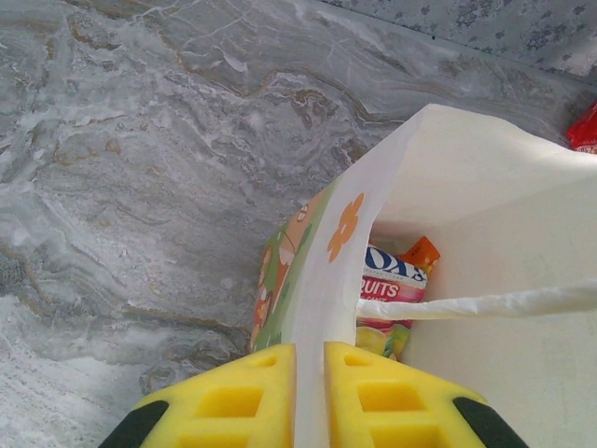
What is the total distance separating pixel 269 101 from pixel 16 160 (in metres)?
0.241

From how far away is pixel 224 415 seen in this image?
72 mm

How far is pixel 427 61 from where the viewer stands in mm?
471

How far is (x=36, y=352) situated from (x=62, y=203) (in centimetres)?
12.5

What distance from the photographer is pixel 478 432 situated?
5.3cm

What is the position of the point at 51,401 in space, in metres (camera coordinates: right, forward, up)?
(-0.199, 0.286, -0.140)

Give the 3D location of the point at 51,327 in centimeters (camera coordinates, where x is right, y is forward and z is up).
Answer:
(-20.6, 29.7, -8.4)

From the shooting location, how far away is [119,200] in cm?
33.3

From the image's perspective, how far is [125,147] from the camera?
345 millimetres

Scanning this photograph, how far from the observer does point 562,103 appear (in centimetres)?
52.2

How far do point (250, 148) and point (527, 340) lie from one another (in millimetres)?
289

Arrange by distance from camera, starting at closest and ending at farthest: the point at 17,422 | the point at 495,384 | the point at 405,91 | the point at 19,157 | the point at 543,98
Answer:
the point at 495,384
the point at 17,422
the point at 19,157
the point at 405,91
the point at 543,98

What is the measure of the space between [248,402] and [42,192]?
0.335m

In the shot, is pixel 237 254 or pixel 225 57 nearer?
pixel 237 254

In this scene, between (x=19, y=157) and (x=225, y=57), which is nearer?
(x=19, y=157)

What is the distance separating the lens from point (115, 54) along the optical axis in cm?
36.3

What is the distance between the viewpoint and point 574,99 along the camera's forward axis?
53.0cm

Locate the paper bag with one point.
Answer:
(449, 187)
